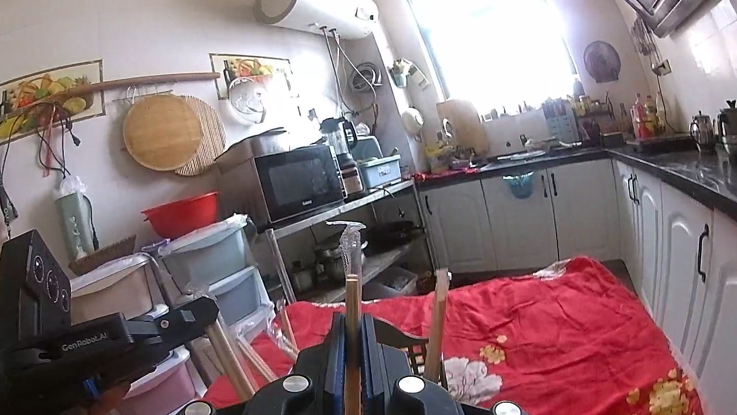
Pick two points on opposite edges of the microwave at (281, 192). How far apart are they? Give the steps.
Real span ~ 26.6 cm
Edge pixels: (268, 154), (290, 218)
Apparent span = sqrt((290 - 268)**2 + (218 - 154)**2) = 68 px
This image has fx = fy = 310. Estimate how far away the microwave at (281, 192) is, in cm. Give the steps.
Distance from the camera = focal length * real span / apparent span = 310 * 26.6 / 68 = 121.3 cm
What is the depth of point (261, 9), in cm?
149.2
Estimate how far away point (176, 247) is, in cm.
84.6
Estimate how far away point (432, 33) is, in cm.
215.0
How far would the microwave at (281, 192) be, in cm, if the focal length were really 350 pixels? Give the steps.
Distance from the camera = focal length * real span / apparent span = 350 * 26.6 / 68 = 136.9 cm
